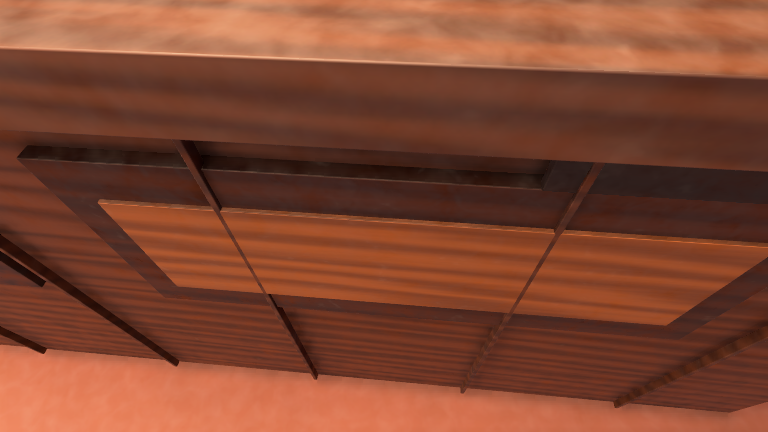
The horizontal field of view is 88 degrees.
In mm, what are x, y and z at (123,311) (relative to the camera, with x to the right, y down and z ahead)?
(-600, 220, 921)

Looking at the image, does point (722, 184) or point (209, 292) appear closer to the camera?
point (722, 184)

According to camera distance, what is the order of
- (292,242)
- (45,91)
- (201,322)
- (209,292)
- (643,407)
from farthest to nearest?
(643,407) > (201,322) > (209,292) > (292,242) > (45,91)

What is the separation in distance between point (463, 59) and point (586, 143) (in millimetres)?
115

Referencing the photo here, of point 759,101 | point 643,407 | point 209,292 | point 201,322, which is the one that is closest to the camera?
point 759,101

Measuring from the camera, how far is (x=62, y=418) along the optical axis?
3.779 feet

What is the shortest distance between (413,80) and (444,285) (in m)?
0.402

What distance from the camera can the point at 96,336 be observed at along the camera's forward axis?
1.106 meters

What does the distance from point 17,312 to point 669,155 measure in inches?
53.50

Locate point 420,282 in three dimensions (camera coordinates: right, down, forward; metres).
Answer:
(0.056, 0.101, 0.609)

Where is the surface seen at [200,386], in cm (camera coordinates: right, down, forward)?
(-54.9, 51.1, 119.8)

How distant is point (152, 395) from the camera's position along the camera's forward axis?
118.5 cm

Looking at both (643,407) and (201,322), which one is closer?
(201,322)

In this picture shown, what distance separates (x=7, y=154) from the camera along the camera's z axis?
497mm

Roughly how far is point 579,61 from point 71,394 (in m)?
1.544

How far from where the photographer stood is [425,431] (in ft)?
3.666

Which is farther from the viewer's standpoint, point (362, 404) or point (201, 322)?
point (362, 404)

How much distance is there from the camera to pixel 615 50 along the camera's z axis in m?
0.261

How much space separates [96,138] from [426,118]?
0.398m

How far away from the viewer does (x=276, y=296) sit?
717 mm

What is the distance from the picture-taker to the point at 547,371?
38.82 inches

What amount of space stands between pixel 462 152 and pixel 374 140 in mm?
70

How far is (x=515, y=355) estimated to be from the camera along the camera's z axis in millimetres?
914
